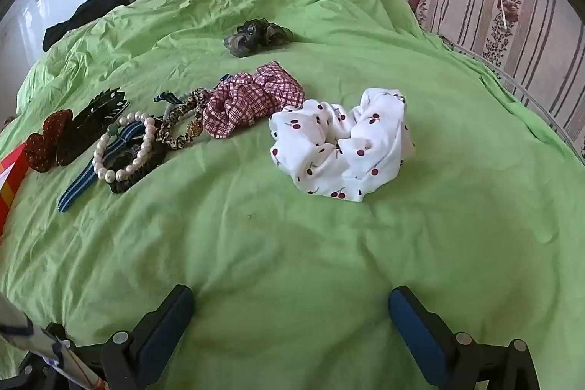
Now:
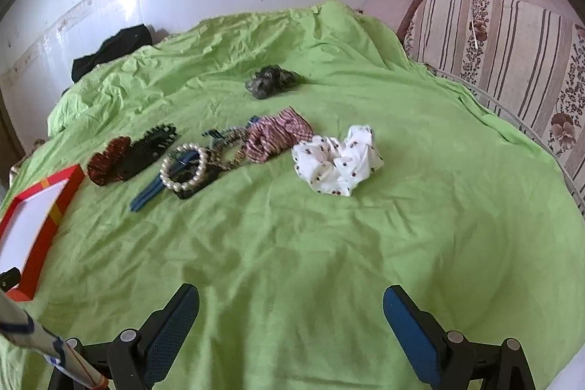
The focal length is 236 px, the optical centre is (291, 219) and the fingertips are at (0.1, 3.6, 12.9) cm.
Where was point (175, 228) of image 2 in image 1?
[98, 244]
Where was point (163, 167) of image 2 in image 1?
[98, 147]
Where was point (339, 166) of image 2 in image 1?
[348, 154]
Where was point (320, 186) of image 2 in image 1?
[313, 184]
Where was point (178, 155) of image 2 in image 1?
[120, 129]
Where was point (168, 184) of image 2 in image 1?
[99, 172]
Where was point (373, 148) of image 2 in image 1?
[406, 128]
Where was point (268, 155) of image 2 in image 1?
[234, 127]
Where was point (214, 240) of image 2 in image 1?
[144, 272]
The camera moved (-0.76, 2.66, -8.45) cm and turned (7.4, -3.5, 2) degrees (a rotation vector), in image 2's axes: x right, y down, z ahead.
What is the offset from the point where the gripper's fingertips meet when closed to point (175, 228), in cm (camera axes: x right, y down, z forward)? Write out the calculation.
In image 1: (98, 244)
Lens distortion: too large to triangulate
Estimated depth: about 20.3 cm
Right of the camera: about -10.9 cm
Down from the camera: about 0.8 cm
From the fingertips = (right, down, depth) - fingertips = (-10.9, 0.8, 20.3) - (0.1, 3.6, 12.9) = (-11.0, -2.8, 7.4) cm
If I closed now, would that point be between the fingertips? no
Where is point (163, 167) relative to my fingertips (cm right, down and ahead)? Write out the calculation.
In image 1: (98, 147)
Lens distortion: too large to triangulate
Estimated depth: about 25.0 cm
Right of the camera: about -15.4 cm
Down from the camera: about -6.4 cm
From the fingertips = (right, down, depth) - fingertips = (-15.4, -6.4, 25.0) - (0.1, 3.6, 12.9) = (-15.5, -10.0, 12.1) cm
If I closed now, would that point be between the fingertips? no
